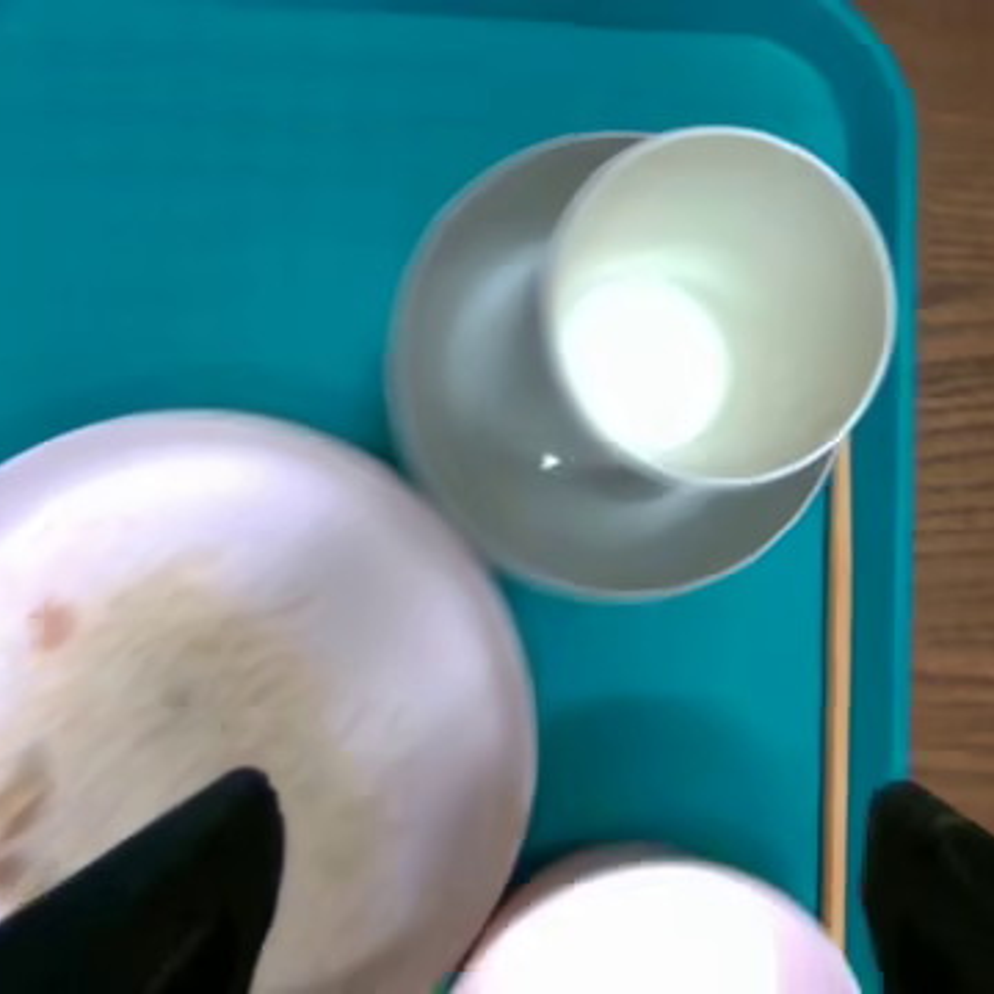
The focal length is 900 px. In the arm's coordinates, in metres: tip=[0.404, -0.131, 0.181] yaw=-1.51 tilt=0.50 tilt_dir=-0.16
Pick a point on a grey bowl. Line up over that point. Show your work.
Grey bowl: at (492, 454)
Going straight down, the gripper lands at: (507, 636)
Error right in the image: about -0.004 m
Error up in the image: about 0.052 m
Image right, in the arm's axes = (cos(yaw), sin(yaw)) = (cos(-1.51), sin(-1.51)) = (0.061, -0.998)
Image up, in the arm's axes = (-sin(yaw), cos(yaw)) = (0.998, 0.061)
Move = error right * image right + error up * image up = -0.004 * (0.061, -0.998) + 0.052 * (0.998, 0.061) = (0.052, 0.007) m
Goal = tip + move = (0.404, -0.131) + (0.052, 0.007) = (0.456, -0.124) m
Distance to move = sqrt(0.052^2 + 0.007^2) = 0.052 m
Lined up to begin with (within 0.02 m)? 0.052 >= 0.02, so no
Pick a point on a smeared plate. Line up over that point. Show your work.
Smeared plate: at (178, 688)
Going straight down, the gripper lands at: (507, 636)
Error right in the image: about -0.094 m
Error up in the image: about -0.016 m
Image right, in the arm's axes = (cos(yaw), sin(yaw)) = (cos(-1.51), sin(-1.51)) = (0.061, -0.998)
Image up, in the arm's axes = (-sin(yaw), cos(yaw)) = (0.998, 0.061)
Move = error right * image right + error up * image up = -0.094 * (0.061, -0.998) + (-0.016) * (0.998, 0.061) = (-0.022, 0.093) m
Goal = tip + move = (0.404, -0.131) + (-0.022, 0.093) = (0.382, -0.038) m
Distance to move = sqrt((-0.022)^2 + 0.093^2) = 0.096 m
Lined up to begin with (within 0.02 m)? 0.096 >= 0.02, so no
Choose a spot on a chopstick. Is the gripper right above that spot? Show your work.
Chopstick: at (835, 688)
Going straight down, the gripper lands at: (507, 636)
Error right in the image: about 0.105 m
Error up in the image: about -0.020 m
Image right, in the arm's axes = (cos(yaw), sin(yaw)) = (cos(-1.51), sin(-1.51)) = (0.061, -0.998)
Image up, in the arm's axes = (-sin(yaw), cos(yaw)) = (0.998, 0.061)
Move = error right * image right + error up * image up = 0.105 * (0.061, -0.998) + (-0.020) * (0.998, 0.061) = (-0.014, -0.106) m
Goal = tip + move = (0.404, -0.131) + (-0.014, -0.106) = (0.390, -0.237) m
Distance to move = sqrt((-0.014)^2 + (-0.106)^2) = 0.107 m
Lined up (within 0.02 m)? 0.107 >= 0.02, so no
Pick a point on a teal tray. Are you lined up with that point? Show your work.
Teal tray: at (244, 249)
Going straight down, the gripper lands at: (507, 636)
Error right in the image: about -0.078 m
Error up in the image: about 0.113 m
Image right, in the arm's axes = (cos(yaw), sin(yaw)) = (cos(-1.51), sin(-1.51)) = (0.061, -0.998)
Image up, in the arm's axes = (-sin(yaw), cos(yaw)) = (0.998, 0.061)
Move = error right * image right + error up * image up = -0.078 * (0.061, -0.998) + 0.113 * (0.998, 0.061) = (0.108, 0.085) m
Goal = tip + move = (0.404, -0.131) + (0.108, 0.085) = (0.512, -0.046) m
Distance to move = sqrt(0.108^2 + 0.085^2) = 0.137 m
Lined up (within 0.02 m)? 0.137 >= 0.02, so no
